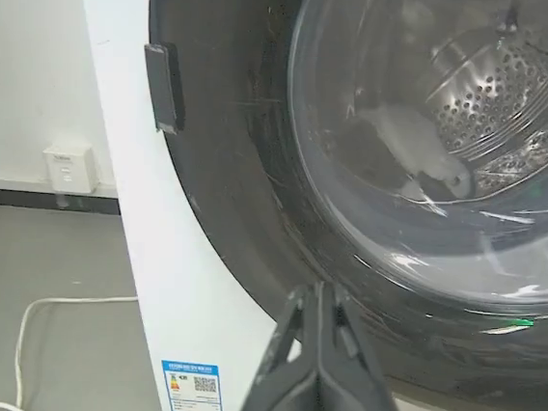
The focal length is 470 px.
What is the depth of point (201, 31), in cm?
32.6
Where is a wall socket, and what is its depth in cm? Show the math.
Location: (69, 158)
Endpoints: (65, 145), (77, 193)
Size in pixels = √((77 − 65)² + (193 − 145)²) = 49 px
True size ≈ 10.6 cm
Depth = focal length × true size / size in pixels = 470 × 10.6 / 49 = 101.7 cm
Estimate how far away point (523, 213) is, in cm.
44.5
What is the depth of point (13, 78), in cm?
92.3
